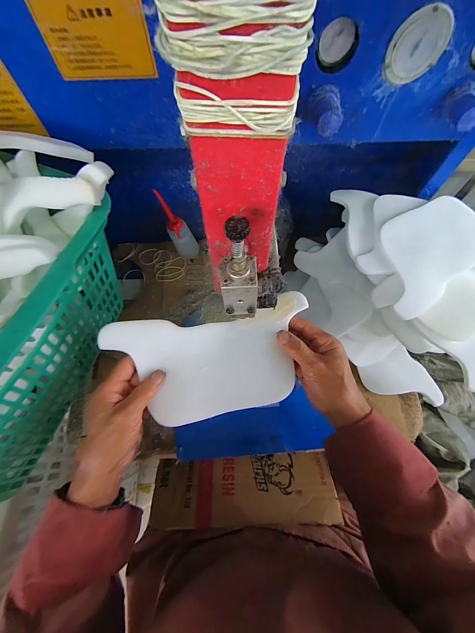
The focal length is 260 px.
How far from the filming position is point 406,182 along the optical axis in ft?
1.688

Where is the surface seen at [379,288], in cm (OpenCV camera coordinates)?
(21.2, -4.2, 38.2)

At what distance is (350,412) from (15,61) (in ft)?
1.684

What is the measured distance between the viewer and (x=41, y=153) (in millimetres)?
301

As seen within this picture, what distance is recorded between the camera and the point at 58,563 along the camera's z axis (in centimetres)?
24.3

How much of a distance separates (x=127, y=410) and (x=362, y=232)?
0.405 m

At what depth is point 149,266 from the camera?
2.038ft

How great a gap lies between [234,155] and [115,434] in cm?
28.5

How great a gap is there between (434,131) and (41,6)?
448mm

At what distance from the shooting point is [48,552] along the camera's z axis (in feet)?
0.793

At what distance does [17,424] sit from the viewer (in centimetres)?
29.0

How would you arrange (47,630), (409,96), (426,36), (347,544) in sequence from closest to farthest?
(47,630) → (426,36) → (409,96) → (347,544)

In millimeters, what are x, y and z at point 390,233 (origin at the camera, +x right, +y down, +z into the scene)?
(228, -123, 381)

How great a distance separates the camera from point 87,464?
0.272m

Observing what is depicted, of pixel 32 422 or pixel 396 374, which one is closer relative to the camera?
pixel 32 422

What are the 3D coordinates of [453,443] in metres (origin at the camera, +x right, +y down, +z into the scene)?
(0.438, 0.258, 0.519)

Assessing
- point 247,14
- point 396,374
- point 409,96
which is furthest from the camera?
point 396,374

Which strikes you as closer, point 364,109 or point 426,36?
point 426,36

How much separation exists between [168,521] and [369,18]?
0.726 meters

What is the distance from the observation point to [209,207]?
0.636ft

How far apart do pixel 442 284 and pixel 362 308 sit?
4.31 inches

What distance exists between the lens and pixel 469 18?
0.798 feet
